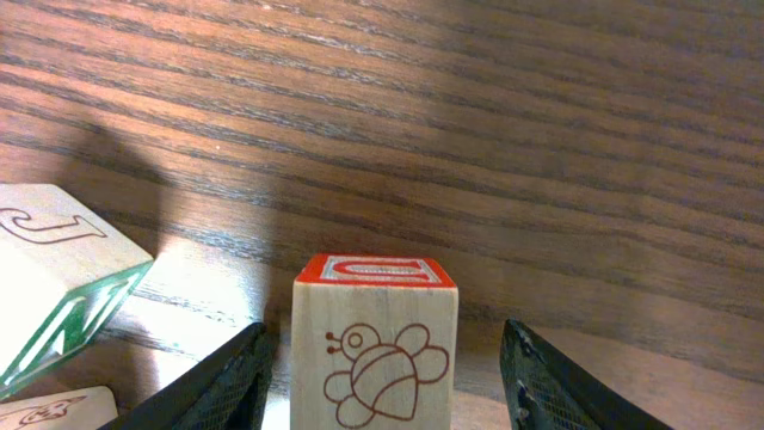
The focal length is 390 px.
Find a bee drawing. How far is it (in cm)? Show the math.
Pixel: (374, 352)
Edges: (328, 375), (444, 375)
Apparent size = 444 - 328 = 116 px
Physical size ≈ 2.1 cm
Distance = focal length * physical size / apparent size = 390 * 2.1 / 116 = 7.1 cm
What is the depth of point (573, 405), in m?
0.061
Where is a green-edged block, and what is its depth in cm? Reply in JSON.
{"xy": [54, 281], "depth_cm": 6.8}
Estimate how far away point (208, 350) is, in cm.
9.9
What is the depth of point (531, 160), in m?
0.099
